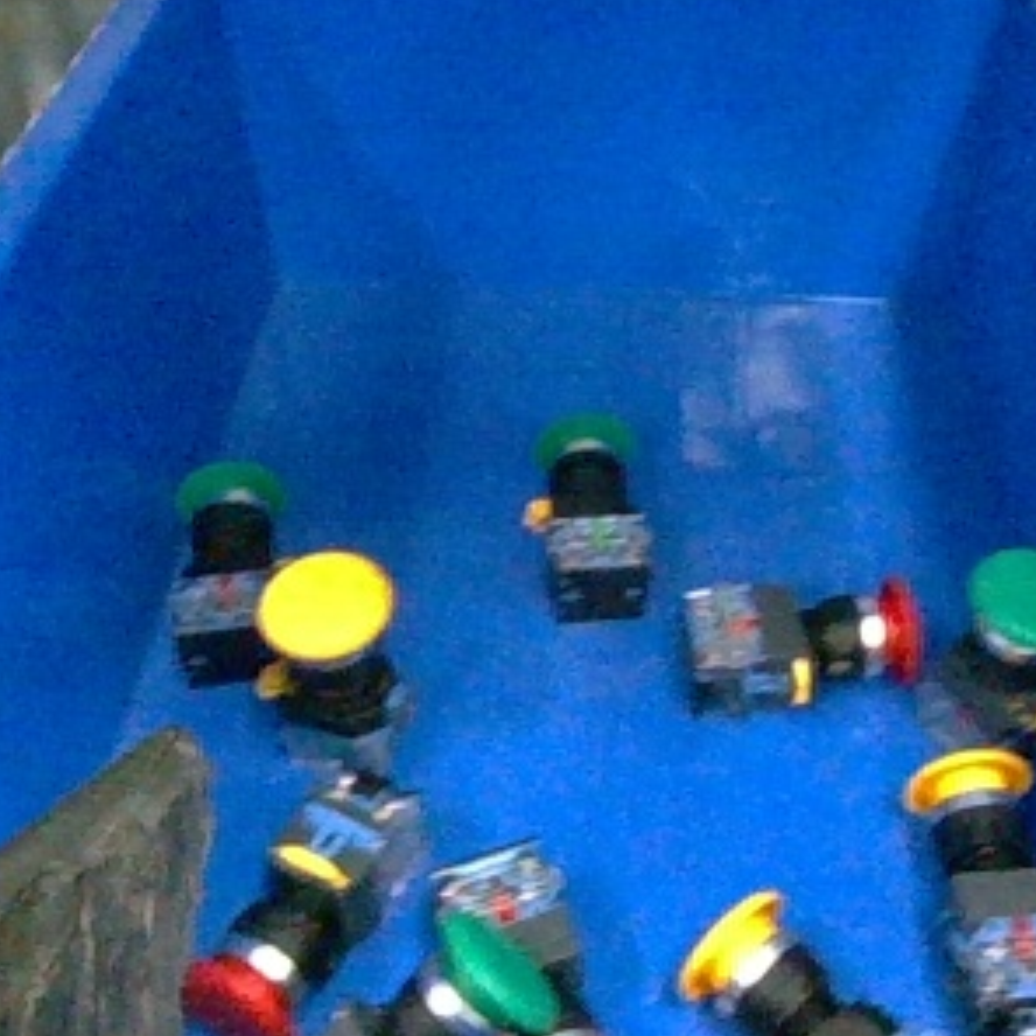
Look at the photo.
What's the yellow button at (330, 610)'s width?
Approximately 1.6 in.
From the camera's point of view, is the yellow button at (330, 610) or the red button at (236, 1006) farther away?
The yellow button.
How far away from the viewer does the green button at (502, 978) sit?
Approximately 13.4 in.
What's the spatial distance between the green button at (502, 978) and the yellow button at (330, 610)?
Approximately 5.2 in.
